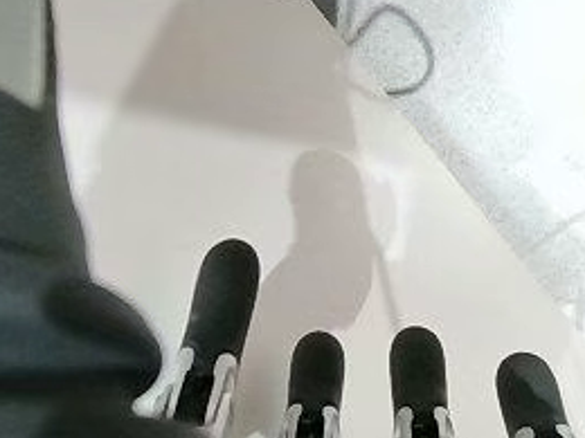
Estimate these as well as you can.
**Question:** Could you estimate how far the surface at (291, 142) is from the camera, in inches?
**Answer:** I'd estimate 10.9 in.

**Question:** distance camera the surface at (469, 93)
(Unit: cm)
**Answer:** 60.5 cm from the camera.

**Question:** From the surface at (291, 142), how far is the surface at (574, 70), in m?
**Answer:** Roughly 0.403 m.

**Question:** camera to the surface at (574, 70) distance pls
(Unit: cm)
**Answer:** Approximately 58.5 cm.

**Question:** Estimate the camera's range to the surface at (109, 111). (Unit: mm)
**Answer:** Approximately 176 mm.

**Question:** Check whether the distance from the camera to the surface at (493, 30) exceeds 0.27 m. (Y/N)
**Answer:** Y.

